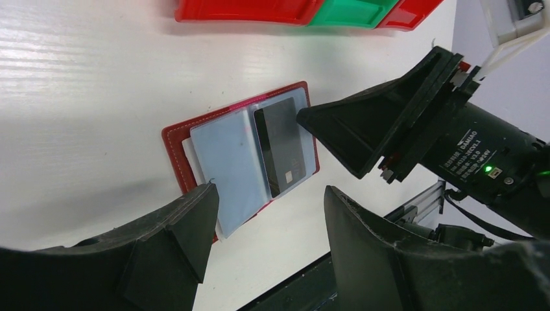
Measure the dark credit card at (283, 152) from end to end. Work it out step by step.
True size: about 8.5 cm
Edge pixels: (273, 104), (291, 186)
Apparent size = sqrt((291 - 273)^2 + (186 - 104)^2) = 84 px
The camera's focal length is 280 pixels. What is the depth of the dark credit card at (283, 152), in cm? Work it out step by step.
Distance = focal length * true size / apparent size = 280 * 8.5 / 84 = 28.3 cm
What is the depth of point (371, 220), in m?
0.093
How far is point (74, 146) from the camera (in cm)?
16.1
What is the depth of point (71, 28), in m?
0.152
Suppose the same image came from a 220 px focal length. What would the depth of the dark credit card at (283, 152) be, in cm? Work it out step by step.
Distance = focal length * true size / apparent size = 220 * 8.5 / 84 = 22.3 cm
